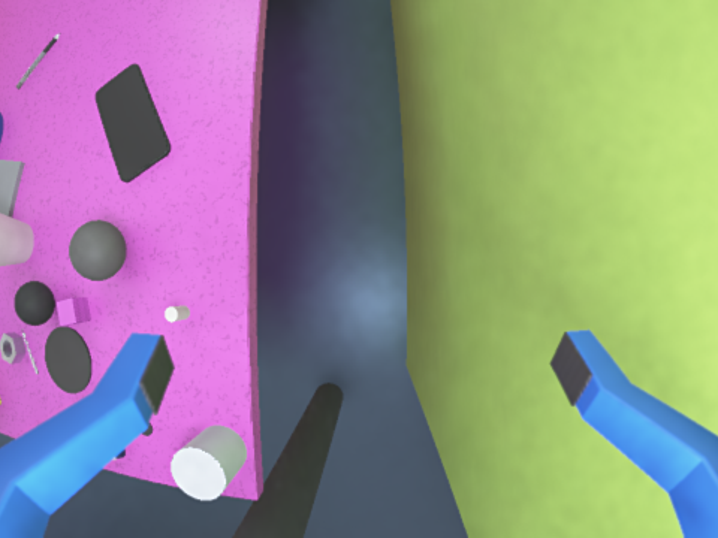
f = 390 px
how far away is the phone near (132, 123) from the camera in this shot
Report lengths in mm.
The phone near (132, 123) is at a depth of 383 mm.

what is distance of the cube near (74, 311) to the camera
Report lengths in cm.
In this image, the depth of the cube near (74, 311) is roughly 35.7 cm.

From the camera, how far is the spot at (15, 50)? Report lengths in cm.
Relative to the camera, the spot at (15, 50) sits at a depth of 41.0 cm.

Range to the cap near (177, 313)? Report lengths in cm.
The cap near (177, 313) appears at a camera distance of 35.3 cm.

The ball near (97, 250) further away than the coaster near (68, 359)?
no

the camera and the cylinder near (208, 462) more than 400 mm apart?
no

